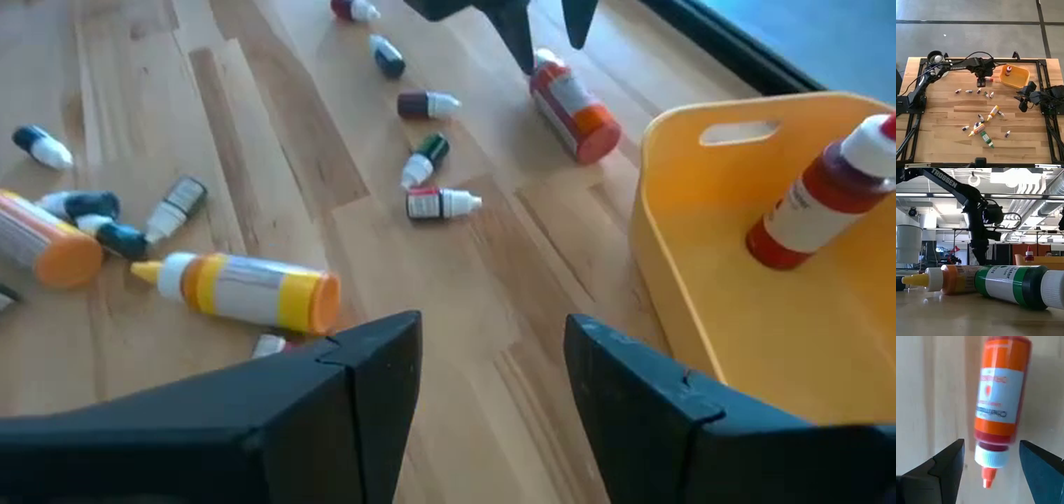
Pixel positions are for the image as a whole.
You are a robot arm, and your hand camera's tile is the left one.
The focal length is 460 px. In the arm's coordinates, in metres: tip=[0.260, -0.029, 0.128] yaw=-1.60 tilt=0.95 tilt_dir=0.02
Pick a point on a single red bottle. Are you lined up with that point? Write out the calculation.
Single red bottle: pixel (824, 196)
Where the gripper would land if lowered vertically: (497, 448)
Offset right in the picture ≈ 0.172 m
Offset up in the picture ≈ 0.107 m
Picture right, in the arm's axes = (cos(yaw), sin(yaw)) = (cos(-1.60), sin(-1.60)) = (-0.029, -1.000)
Picture up, in the arm's axes = (-sin(yaw), cos(yaw)) = (1.000, -0.029)
Move = offset right × picture right + offset up × picture up = 0.172 × (-0.029, -1.000) + 0.107 × (1.000, -0.029) = (0.102, -0.175) m
New position = tip + move = (0.260, -0.029) + (0.102, -0.175) = (0.362, -0.204) m
Length of the move = √(0.102² + (-0.175)²) = 0.203 m
Lined up (within 0.02 m)? 0.203 ≥ 0.02, so no
